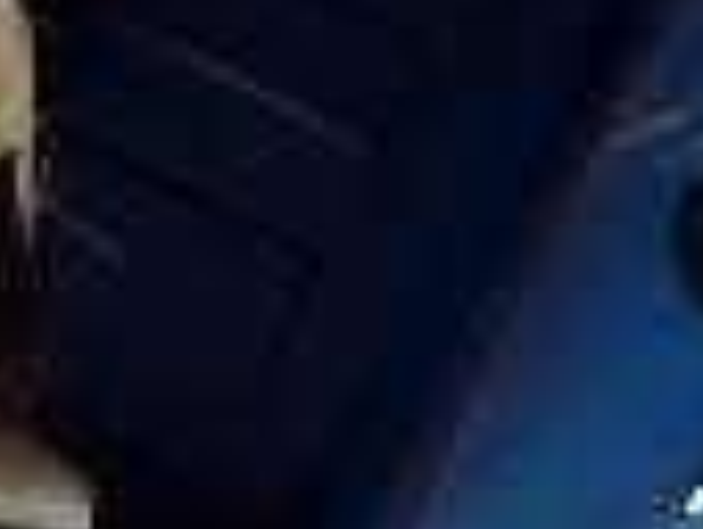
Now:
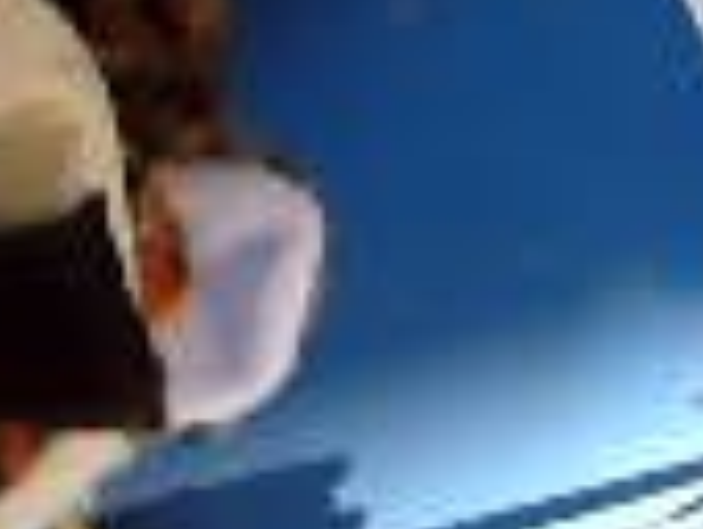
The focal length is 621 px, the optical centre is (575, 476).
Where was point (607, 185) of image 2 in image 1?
out of view
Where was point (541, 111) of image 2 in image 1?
out of view
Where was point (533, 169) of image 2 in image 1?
out of view
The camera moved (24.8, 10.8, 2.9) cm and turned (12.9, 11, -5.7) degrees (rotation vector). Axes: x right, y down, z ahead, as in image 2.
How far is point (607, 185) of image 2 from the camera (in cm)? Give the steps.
In image 1: out of view, so can't triangulate
Depth by eye ~ 49.0 cm
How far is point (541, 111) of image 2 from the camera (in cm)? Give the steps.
In image 1: out of view, so can't triangulate
Depth by eye ~ 44.7 cm
